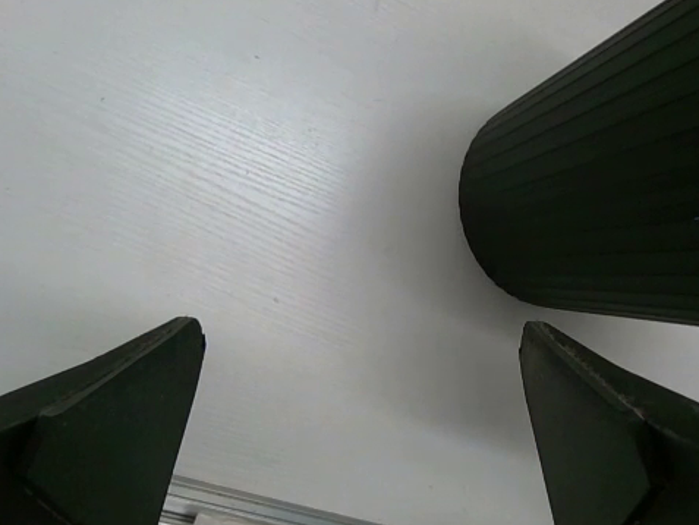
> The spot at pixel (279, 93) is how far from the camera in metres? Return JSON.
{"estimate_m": 0.428}
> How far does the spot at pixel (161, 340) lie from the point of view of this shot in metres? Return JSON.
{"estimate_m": 0.126}
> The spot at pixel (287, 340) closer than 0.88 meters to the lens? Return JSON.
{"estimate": true}
